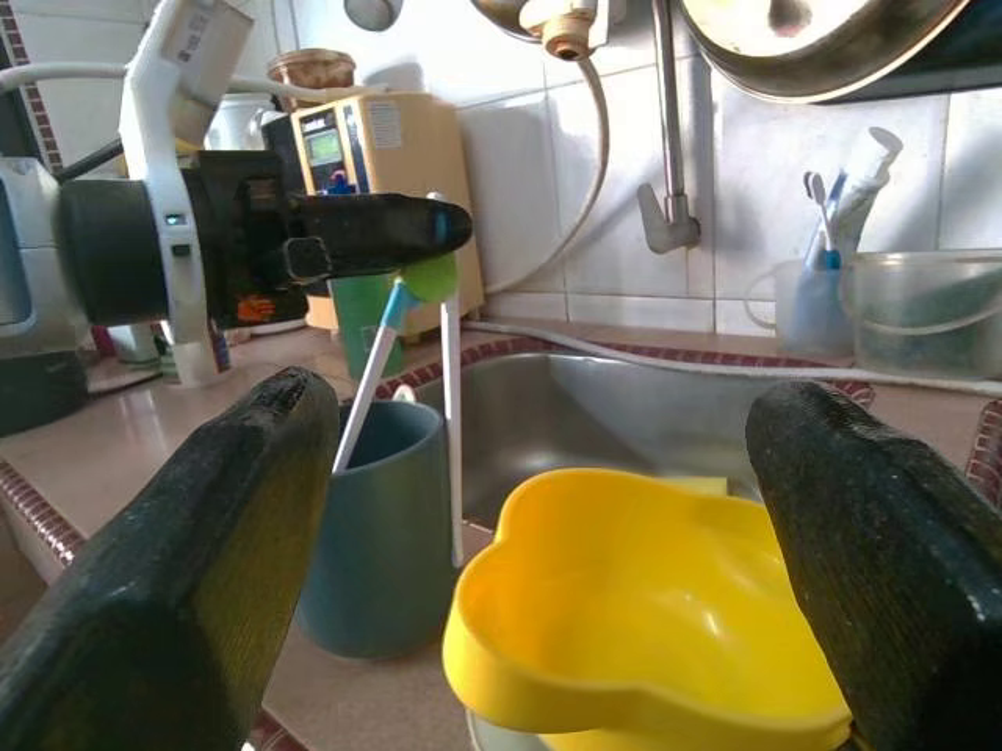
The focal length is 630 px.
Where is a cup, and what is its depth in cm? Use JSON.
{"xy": [378, 590], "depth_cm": 24.9}
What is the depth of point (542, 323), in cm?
80.0
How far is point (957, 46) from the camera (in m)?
0.446
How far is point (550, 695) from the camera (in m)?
0.129
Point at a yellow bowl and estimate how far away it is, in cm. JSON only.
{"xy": [623, 618], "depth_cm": 21.4}
